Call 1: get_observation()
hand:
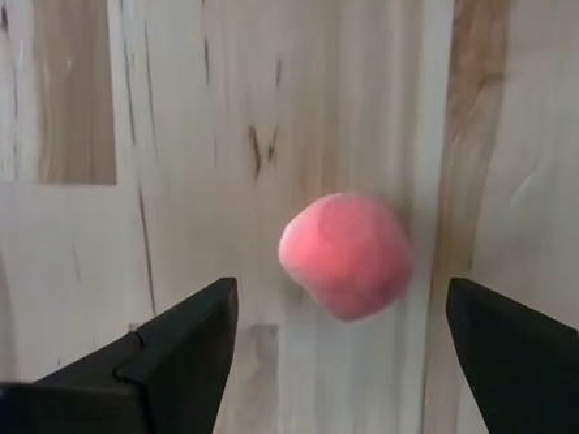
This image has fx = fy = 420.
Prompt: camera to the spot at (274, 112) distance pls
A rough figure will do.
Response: That's 12 centimetres.

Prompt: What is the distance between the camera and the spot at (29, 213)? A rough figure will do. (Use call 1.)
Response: Roughly 12 centimetres from the viewpoint.

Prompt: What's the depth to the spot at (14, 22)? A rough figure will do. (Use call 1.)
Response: The depth is 11 centimetres.

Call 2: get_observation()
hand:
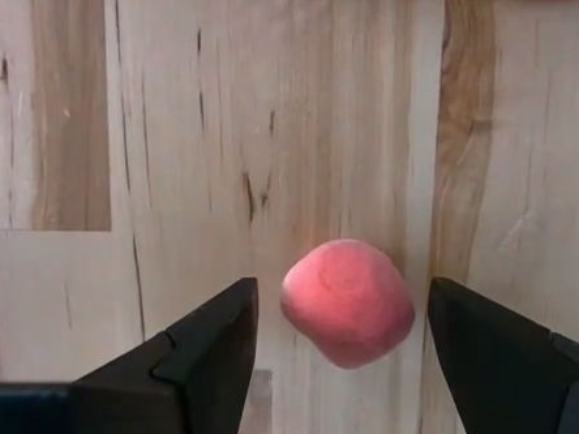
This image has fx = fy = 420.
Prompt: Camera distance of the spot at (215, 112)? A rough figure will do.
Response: The depth is 12 centimetres.

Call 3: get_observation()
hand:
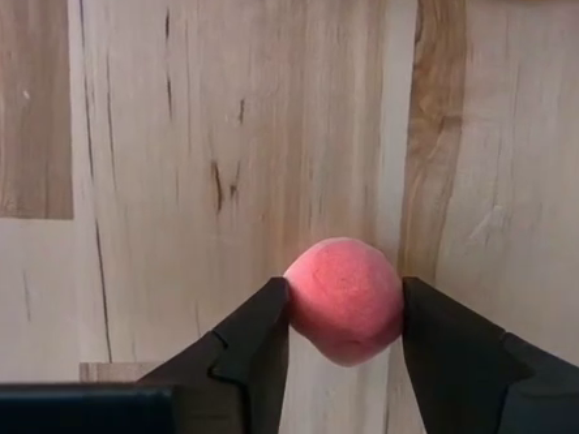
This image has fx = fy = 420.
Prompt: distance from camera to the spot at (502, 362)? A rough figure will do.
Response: 6 centimetres.

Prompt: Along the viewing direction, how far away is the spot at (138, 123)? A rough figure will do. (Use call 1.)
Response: The spot at (138, 123) sits about 12 centimetres away.

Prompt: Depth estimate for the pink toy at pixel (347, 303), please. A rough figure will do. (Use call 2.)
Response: It's about 10 centimetres away.

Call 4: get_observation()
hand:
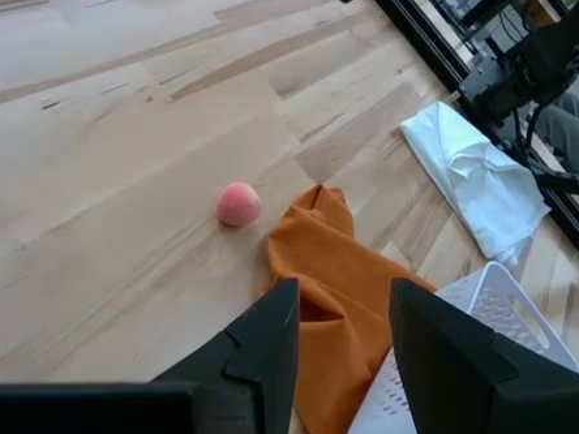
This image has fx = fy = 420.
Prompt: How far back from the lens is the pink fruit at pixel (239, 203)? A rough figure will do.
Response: 32 centimetres from the camera.

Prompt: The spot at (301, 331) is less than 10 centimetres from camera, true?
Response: no

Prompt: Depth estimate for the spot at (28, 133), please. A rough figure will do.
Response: 29 centimetres or so.

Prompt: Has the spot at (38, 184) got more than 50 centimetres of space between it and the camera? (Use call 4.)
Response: no

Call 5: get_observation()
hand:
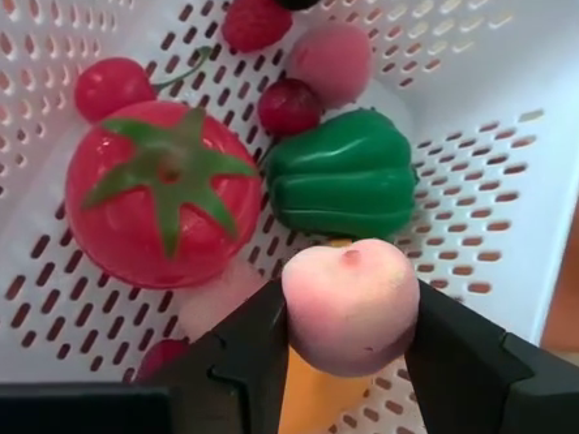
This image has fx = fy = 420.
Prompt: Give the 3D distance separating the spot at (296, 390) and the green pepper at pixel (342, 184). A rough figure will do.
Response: I'd say 7 centimetres.

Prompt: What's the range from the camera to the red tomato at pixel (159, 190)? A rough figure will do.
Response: About 11 centimetres from the camera.

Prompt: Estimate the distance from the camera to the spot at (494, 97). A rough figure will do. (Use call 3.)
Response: About 12 centimetres from the camera.

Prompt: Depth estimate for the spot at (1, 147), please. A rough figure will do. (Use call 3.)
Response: 11 centimetres.

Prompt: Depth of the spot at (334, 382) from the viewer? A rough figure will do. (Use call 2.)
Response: It's roughly 13 centimetres from the lens.

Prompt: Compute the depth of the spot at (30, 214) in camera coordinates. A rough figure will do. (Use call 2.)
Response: The camera is 12 centimetres from the spot at (30, 214).

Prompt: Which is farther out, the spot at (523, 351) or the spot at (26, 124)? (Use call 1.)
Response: The spot at (26, 124), it's more distant.

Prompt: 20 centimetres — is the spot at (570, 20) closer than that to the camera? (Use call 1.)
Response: yes

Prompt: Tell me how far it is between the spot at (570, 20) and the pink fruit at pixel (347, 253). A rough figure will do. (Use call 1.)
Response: About 9 centimetres apart.

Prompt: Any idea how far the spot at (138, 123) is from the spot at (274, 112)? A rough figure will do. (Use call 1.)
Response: Approximately 4 centimetres.

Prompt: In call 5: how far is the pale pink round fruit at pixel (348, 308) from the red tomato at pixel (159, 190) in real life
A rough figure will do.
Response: It comes to 6 centimetres.

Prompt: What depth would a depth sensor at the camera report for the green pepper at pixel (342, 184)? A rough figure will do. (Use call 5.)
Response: Roughly 15 centimetres.

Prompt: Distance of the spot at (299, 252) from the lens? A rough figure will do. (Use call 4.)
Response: Somewhere near 34 centimetres.

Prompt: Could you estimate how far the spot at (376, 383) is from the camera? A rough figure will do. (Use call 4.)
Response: It's roughly 32 centimetres from the lens.

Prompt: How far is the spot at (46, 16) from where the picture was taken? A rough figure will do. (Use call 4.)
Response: I'd estimate 33 centimetres.

